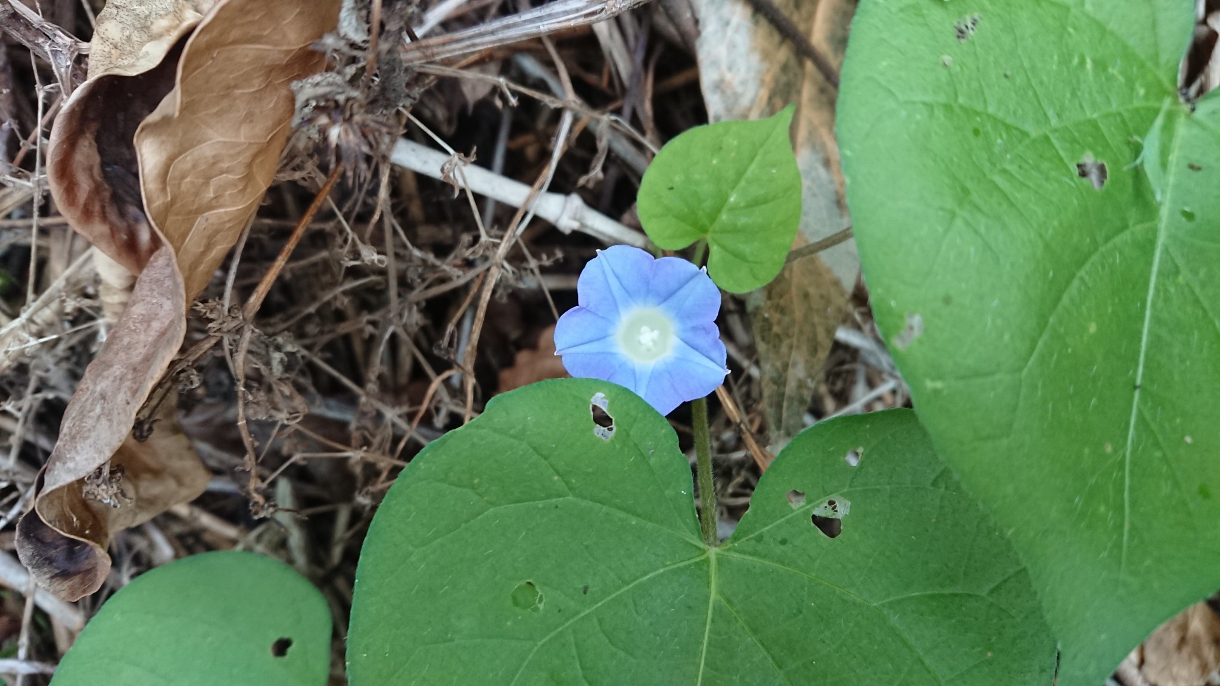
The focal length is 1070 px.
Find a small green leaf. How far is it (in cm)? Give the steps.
Position in the image: (726, 198)
Edge pixels: (719, 125), (738, 290)
Size in pixels = sqrt((738 - 719)^2 + (290 - 125)^2) = 166 px
Real size: about 2.7 cm
Depth = focal length * real size / size in pixels = 1070 * 2.7 / 166 = 17.4 cm
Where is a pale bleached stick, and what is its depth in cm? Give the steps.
Position in the image: (519, 194)
Edge pixels: (394, 148), (646, 243)
Size in pixels = sqrt((646 - 394)^2 + (243 - 148)^2) = 269 px
Real size: about 4.9 cm
Depth = focal length * real size / size in pixels = 1070 * 4.9 / 269 = 19.5 cm
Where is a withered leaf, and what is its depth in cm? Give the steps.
Position in the image: (105, 439)
Edge pixels: (59, 596), (171, 254)
Size in pixels = sqrt((171 - 59)^2 + (596 - 254)^2) = 360 px
Real size: about 5.4 cm
Depth = focal length * real size / size in pixels = 1070 * 5.4 / 360 = 16.1 cm
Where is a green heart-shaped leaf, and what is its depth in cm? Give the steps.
Position in the image: (646, 575)
Edge pixels: (363, 551), (1026, 580)
Size in pixels = sqrt((1026 - 363)^2 + (580 - 551)^2) = 664 px
Real size: about 9.6 cm
Depth = focal length * real size / size in pixels = 1070 * 9.6 / 664 = 15.5 cm
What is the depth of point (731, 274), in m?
0.175
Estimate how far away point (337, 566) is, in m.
0.205
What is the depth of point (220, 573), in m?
0.180
